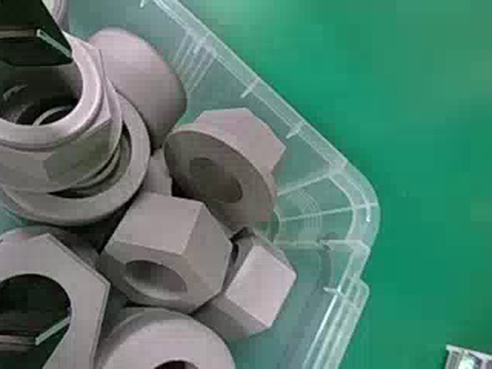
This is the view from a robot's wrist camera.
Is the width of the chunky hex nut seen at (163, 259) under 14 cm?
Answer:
yes
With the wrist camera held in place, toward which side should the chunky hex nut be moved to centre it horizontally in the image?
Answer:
right
